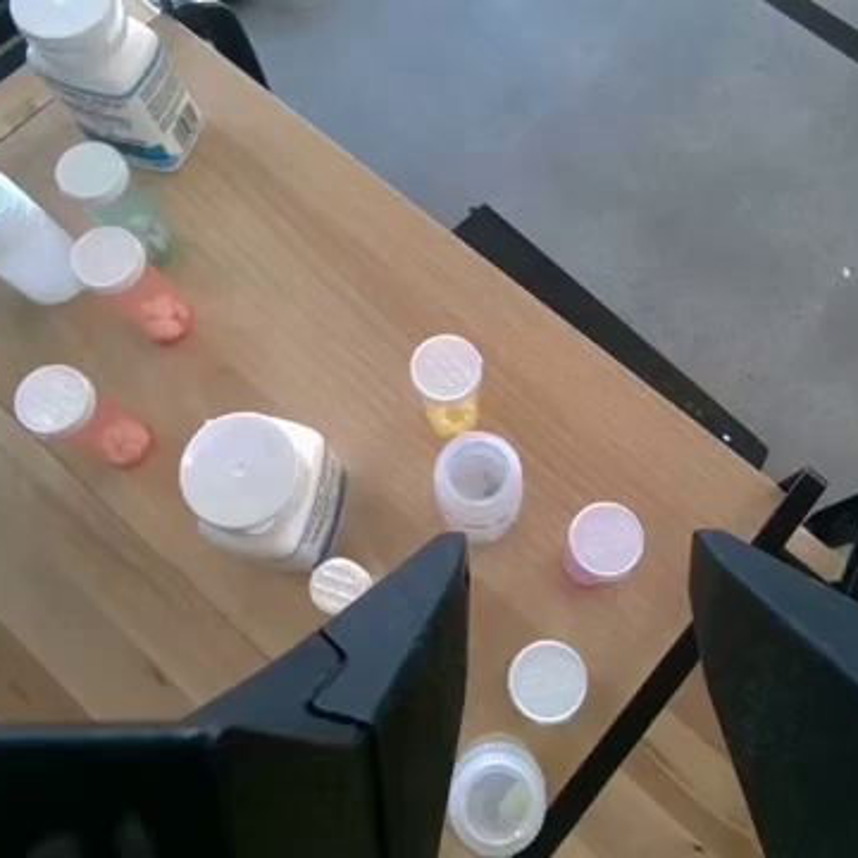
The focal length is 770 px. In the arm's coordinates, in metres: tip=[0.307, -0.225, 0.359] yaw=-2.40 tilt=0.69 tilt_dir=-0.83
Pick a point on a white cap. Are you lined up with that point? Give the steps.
White cap: at (546, 670)
Spot straight below the gripper: (545, 648)
Gap right in the picture ≈ 0.000 m
Gap up in the picture ≈ -0.008 m
Picture right, in the arm's axes = (cos(yaw), sin(yaw)) = (cos(-2.40), sin(-2.40)) = (-0.737, -0.675)
Picture up, in the arm's axes = (-sin(yaw), cos(yaw)) = (0.675, -0.737)
Move = gap right · picture right + gap up · picture up = 0.000 · (-0.737, -0.675) + (-0.008) · (0.675, -0.737) = (-0.005, 0.006) m
Goal = tip + move = (0.307, -0.225) + (-0.005, 0.006) = (0.302, -0.219) m
Length of the move = √((-0.005)² + 0.006²) = 0.008 m
Lined up (within 0.02 m)? 0.008 < 0.02, so yes
